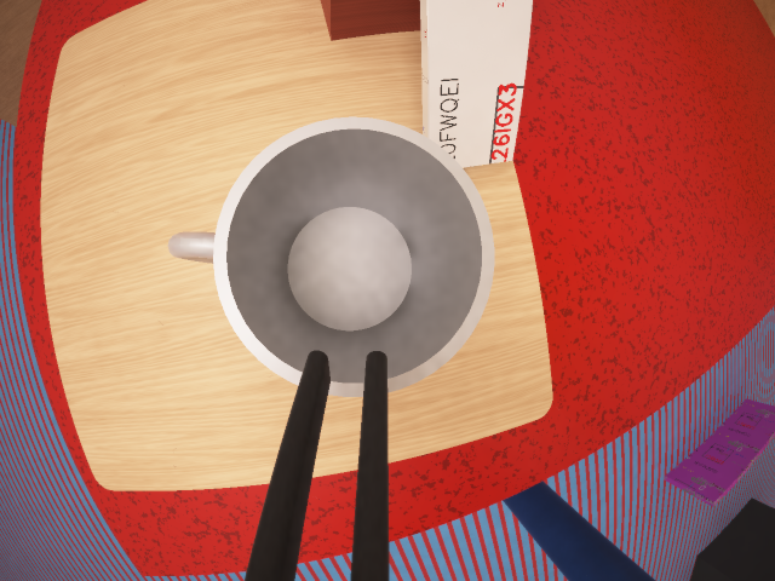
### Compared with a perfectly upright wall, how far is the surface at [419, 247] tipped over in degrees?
Around 7°

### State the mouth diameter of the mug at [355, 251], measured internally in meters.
Around 0.087m

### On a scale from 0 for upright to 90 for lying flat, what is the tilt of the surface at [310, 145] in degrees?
Around 1°

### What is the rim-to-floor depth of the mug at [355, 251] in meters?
Around 0.093m

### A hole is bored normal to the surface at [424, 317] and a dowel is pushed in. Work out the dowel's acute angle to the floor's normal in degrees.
Around 86°

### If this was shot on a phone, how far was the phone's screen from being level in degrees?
Around 7°

